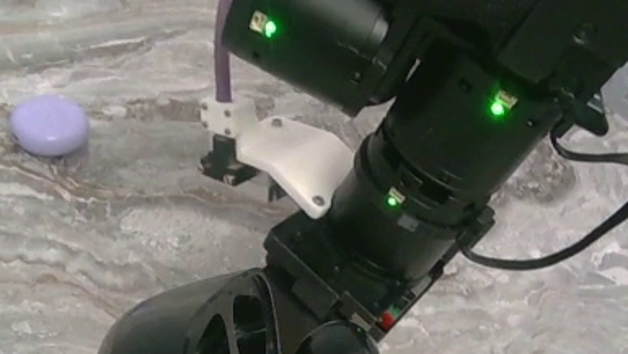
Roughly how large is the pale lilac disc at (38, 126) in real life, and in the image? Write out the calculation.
Actual size ≈ 4.8 cm
Edges: (10, 126), (88, 126)
Size in the image = 88 − 10 = 78 px
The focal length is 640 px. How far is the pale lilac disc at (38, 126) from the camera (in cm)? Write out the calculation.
Distance from the camera = focal length × actual size ÷ size in the image = 640 × 4.8 ÷ 78 = 39.4 cm
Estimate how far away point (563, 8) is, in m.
0.182
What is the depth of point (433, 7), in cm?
20.8
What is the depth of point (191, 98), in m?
0.507
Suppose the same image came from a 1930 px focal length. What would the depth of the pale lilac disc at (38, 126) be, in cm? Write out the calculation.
Distance from the camera = focal length × actual size ÷ size in the image = 1930 × 4.8 ÷ 78 = 118.8 cm
